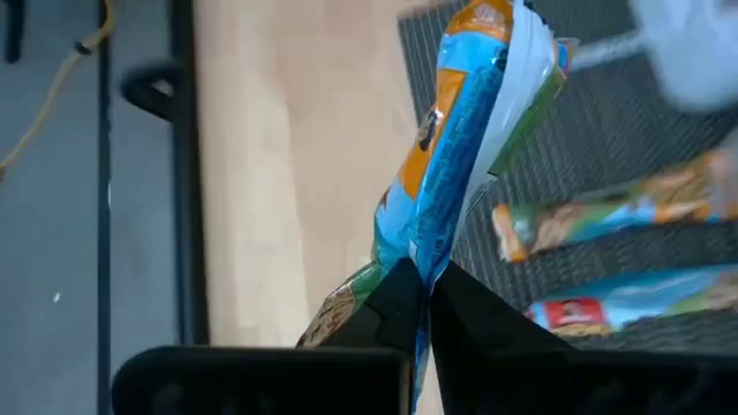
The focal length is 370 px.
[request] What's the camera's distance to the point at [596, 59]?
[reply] Looks like 274 mm.
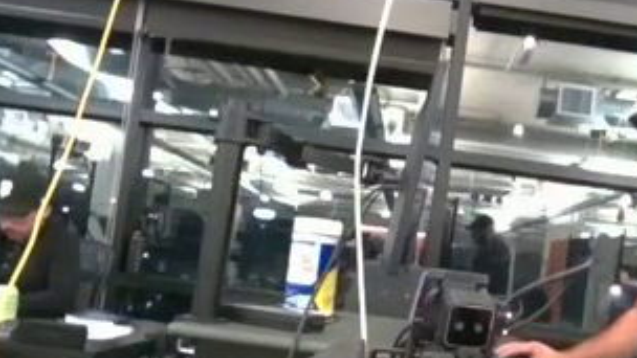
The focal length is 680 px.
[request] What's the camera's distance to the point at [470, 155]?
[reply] Looks like 3328 mm.
